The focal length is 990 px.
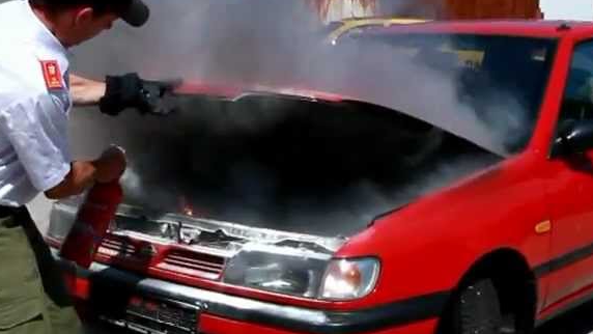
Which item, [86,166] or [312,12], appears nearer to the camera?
[86,166]

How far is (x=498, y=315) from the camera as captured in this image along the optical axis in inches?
136

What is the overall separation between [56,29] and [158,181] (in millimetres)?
1352

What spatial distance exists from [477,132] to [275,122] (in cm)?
80

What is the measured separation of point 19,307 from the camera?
2575 mm

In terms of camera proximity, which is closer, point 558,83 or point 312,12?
point 558,83

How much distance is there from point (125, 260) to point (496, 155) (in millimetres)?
1406

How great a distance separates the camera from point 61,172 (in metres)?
2.53

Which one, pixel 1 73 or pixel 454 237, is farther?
pixel 454 237

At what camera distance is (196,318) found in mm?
3171

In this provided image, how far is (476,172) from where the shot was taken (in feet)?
11.7

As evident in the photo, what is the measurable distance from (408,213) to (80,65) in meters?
3.41

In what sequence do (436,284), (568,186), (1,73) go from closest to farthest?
(1,73)
(436,284)
(568,186)

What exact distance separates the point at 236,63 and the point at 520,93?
158cm

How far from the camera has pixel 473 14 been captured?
14.4m

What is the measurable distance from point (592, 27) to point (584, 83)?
1.33 ft

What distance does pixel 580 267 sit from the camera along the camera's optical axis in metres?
4.09

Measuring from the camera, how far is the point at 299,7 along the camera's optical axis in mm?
6056

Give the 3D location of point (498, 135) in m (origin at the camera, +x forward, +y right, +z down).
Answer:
(3.98, 0.78, -0.12)

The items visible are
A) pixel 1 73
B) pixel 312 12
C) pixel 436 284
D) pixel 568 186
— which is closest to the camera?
pixel 1 73

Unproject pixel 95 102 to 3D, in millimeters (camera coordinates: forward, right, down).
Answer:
(3187, -651, -211)

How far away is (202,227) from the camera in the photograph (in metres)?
3.38

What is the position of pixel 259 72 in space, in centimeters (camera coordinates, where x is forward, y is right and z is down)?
(494, -19, -47)
